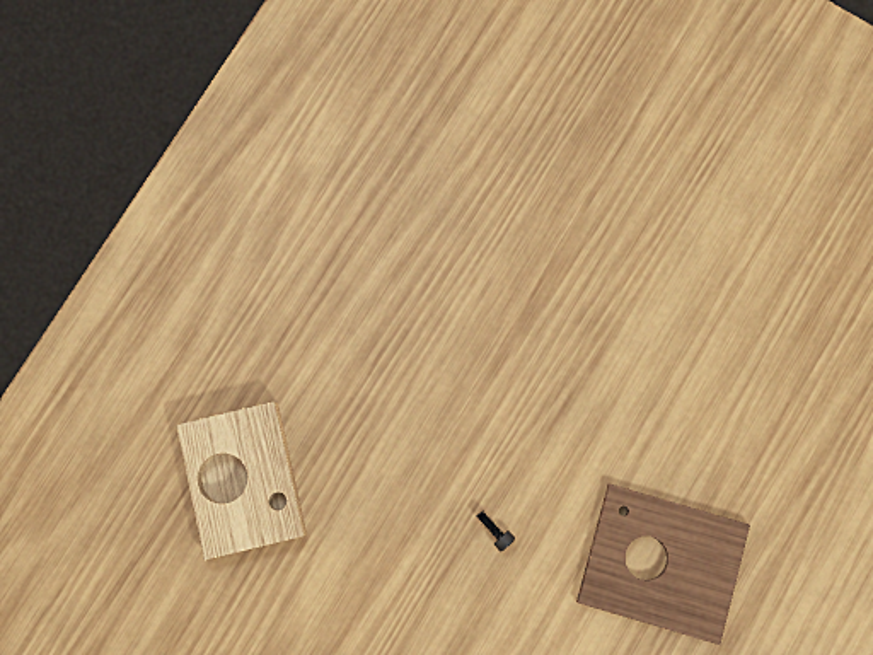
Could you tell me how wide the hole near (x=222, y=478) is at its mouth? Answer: about 1.4 inches
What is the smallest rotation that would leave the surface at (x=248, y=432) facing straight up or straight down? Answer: about 0 degrees
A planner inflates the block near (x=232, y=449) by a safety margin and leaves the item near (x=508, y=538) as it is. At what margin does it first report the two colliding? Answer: about 4.9 inches
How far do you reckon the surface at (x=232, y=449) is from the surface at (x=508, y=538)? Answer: about 8.3 inches
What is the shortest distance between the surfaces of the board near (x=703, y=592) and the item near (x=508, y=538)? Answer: about 2.2 inches
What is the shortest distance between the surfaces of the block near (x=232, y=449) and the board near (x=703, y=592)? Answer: about 8.1 inches
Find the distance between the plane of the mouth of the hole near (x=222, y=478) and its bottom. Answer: about 0.7 inches
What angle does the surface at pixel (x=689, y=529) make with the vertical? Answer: about 90 degrees
